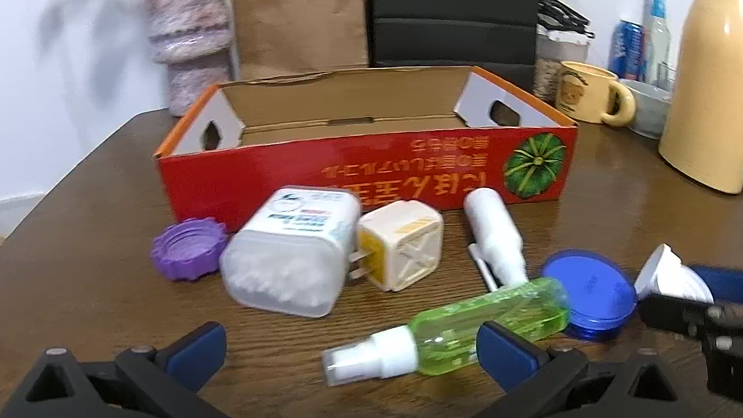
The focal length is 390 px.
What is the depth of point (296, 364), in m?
0.195
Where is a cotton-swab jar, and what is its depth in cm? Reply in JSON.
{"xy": [297, 248], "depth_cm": 21.1}
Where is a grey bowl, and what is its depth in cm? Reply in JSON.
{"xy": [650, 108], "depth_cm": 43.4}
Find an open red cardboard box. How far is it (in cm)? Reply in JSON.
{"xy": [366, 172], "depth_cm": 27.9}
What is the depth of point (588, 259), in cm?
22.8
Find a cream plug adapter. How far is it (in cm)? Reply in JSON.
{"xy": [403, 243], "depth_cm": 21.9}
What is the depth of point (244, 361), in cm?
19.8
